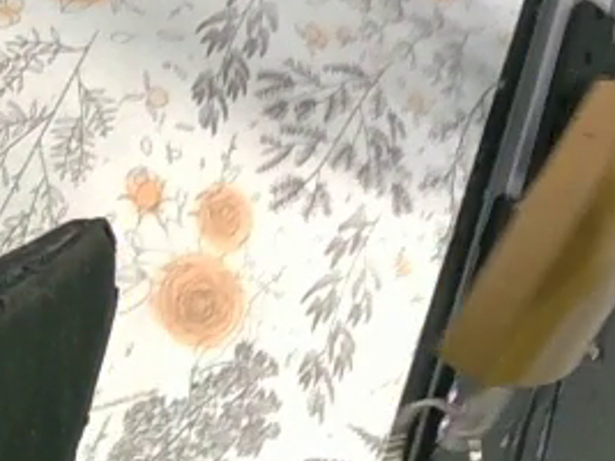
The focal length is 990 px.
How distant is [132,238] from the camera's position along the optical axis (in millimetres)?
445

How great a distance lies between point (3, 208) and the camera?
42.4 centimetres

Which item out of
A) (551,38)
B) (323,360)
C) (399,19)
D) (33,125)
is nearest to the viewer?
(33,125)

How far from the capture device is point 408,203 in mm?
521

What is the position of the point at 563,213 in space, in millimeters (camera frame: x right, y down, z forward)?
(40, -3, 153)

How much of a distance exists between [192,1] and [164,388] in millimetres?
191

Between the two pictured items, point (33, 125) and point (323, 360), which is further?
point (323, 360)

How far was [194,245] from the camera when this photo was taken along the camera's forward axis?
457 mm

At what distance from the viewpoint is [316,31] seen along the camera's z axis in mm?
528

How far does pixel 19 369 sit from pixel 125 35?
37.3cm

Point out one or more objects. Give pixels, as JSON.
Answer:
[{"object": "metal ring", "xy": [427, 446]}]

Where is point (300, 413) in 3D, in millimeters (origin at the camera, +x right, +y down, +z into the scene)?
(-1, 80, 456)

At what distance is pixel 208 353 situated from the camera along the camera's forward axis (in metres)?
0.445

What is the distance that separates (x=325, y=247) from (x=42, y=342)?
0.364 metres

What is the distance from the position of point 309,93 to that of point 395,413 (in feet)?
0.544

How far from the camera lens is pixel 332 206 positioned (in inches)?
19.60

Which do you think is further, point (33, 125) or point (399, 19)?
point (399, 19)

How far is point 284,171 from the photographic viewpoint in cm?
49.1
